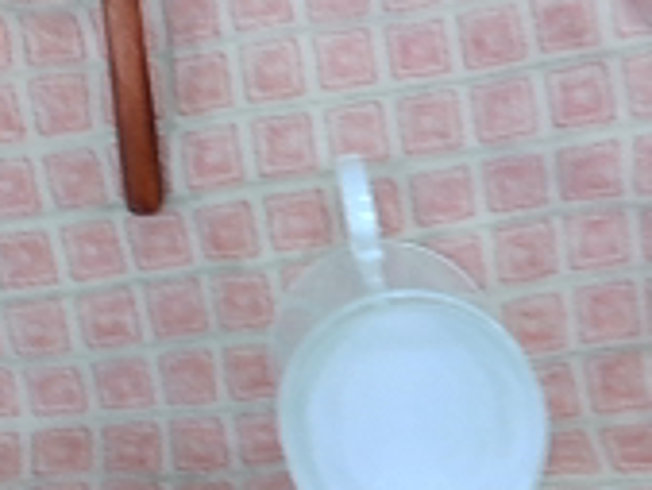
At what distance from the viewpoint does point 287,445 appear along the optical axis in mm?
288

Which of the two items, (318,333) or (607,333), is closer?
(318,333)

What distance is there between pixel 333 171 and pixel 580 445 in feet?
0.372

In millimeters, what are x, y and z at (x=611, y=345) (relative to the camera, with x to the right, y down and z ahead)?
(88, 31, 365)

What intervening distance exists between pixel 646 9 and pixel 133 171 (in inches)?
6.18

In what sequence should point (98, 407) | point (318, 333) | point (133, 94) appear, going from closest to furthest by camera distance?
point (318, 333) < point (133, 94) < point (98, 407)

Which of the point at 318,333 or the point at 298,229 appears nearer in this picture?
the point at 318,333

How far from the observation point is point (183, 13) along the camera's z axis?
0.358m

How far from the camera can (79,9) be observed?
1.177 feet

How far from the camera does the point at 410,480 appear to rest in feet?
0.959

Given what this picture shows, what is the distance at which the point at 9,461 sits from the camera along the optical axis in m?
0.372

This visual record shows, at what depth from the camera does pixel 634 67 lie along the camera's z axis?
13.59 inches

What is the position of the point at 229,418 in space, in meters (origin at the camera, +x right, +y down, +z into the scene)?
(-0.031, 0.055, 0.370)

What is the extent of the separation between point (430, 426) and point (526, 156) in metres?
0.101

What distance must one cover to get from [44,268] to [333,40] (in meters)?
0.114

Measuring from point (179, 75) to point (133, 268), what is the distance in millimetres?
61

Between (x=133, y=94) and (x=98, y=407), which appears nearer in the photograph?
(x=133, y=94)

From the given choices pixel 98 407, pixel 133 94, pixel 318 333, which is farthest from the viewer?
pixel 98 407

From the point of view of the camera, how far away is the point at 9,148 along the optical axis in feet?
1.203

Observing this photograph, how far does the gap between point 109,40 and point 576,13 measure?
0.444ft

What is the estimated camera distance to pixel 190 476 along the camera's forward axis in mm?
372

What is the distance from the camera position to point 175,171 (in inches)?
14.08

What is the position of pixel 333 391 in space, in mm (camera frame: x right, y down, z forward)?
(2, 36, 291)
